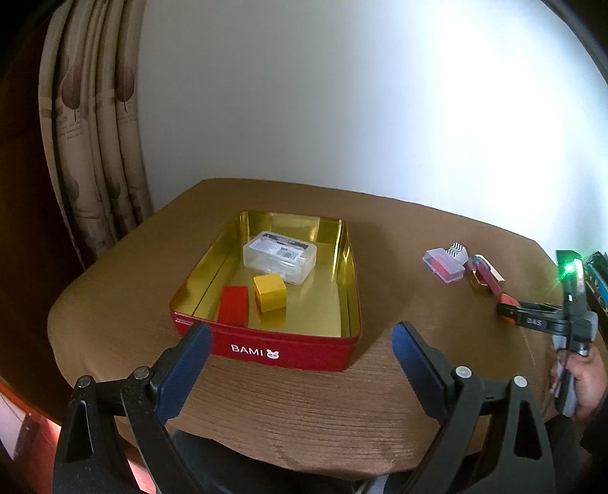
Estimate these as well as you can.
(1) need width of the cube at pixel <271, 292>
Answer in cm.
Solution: That'd be about 3.9 cm.
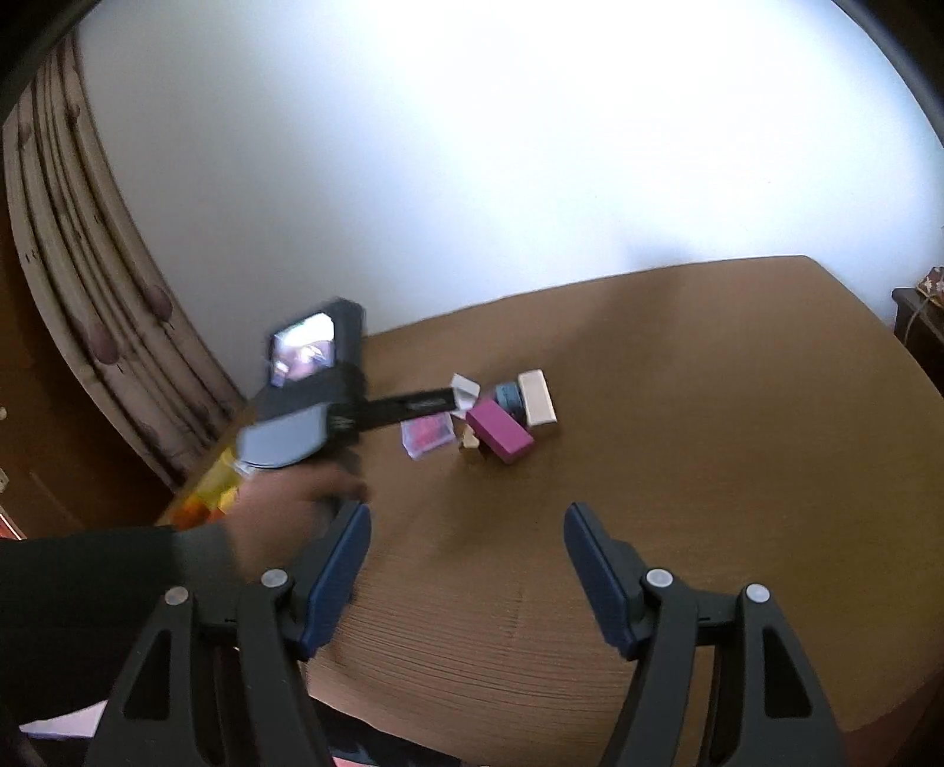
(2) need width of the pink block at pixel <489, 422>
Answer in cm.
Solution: That'd be about 3.4 cm.
